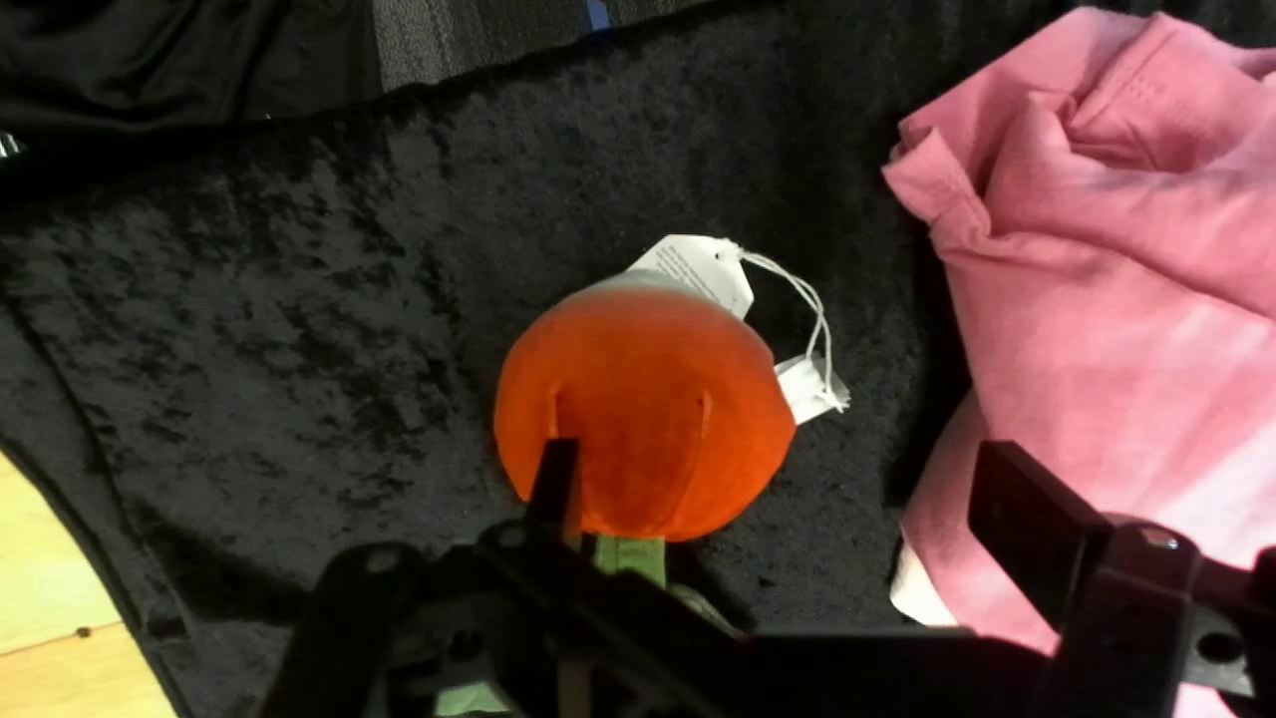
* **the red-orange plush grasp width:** 8 centimetres.
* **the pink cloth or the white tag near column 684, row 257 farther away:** The white tag.
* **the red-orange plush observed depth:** 18 centimetres.
